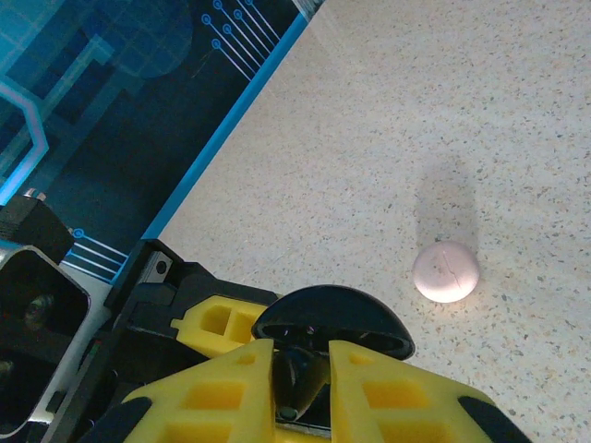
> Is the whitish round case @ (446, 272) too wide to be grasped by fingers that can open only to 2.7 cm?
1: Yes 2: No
1: Yes
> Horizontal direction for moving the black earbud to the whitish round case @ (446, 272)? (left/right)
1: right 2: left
1: right
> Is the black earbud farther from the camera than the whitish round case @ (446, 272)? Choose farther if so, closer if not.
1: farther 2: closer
2: closer
